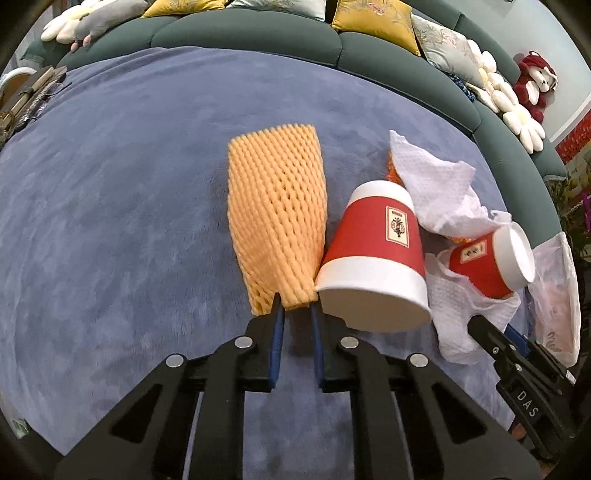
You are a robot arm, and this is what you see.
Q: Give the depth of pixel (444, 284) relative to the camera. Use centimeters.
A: Measured from the camera, pixel (444, 284) is 15.6 centimeters away.
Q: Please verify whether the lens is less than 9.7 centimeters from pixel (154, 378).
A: Yep.
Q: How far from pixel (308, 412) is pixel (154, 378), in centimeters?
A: Measured in 3D, the distance from pixel (154, 378) to pixel (308, 412) is 10.8 centimeters.
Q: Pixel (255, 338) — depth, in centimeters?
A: Along the camera's viewing axis, pixel (255, 338) is 8.3 centimeters out.
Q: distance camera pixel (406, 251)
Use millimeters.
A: The distance from the camera to pixel (406, 251) is 111 millimeters.
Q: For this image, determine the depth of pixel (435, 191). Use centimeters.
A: The distance between the lens and pixel (435, 191) is 15.0 centimeters.
